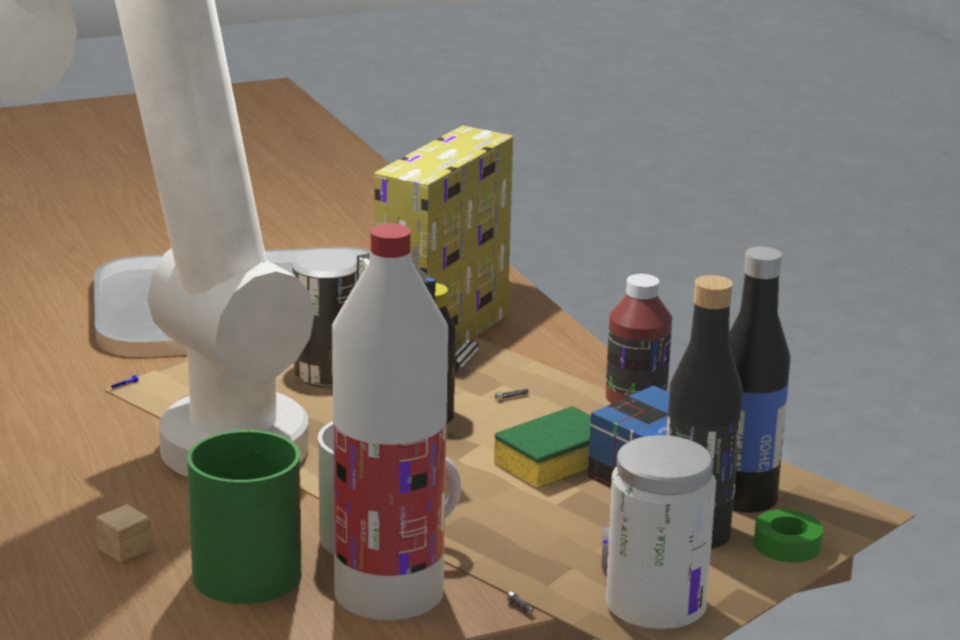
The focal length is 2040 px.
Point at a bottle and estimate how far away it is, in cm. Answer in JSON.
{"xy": [638, 340], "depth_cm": 191.9}
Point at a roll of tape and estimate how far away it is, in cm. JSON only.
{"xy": [788, 535], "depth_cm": 169.5}
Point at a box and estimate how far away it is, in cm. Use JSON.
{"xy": [456, 220], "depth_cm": 200.2}
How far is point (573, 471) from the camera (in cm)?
182.2
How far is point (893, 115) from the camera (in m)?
5.737
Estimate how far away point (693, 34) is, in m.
6.463
